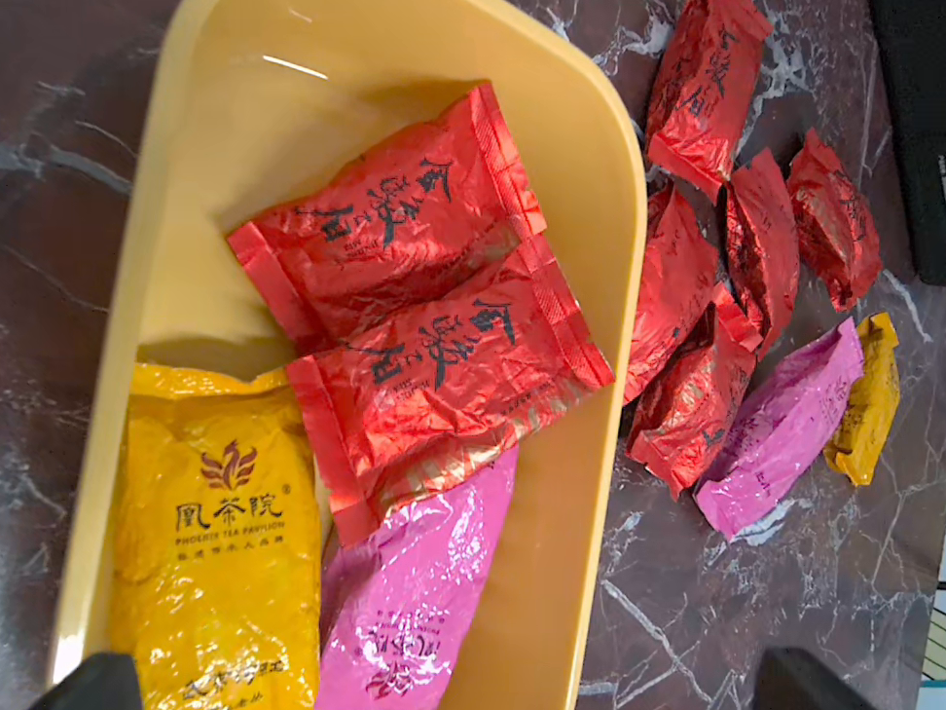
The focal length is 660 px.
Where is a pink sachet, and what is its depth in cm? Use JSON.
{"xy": [787, 421], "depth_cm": 37.0}
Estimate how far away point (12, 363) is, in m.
0.179
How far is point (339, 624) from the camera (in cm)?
21.2
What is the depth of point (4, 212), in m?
0.175
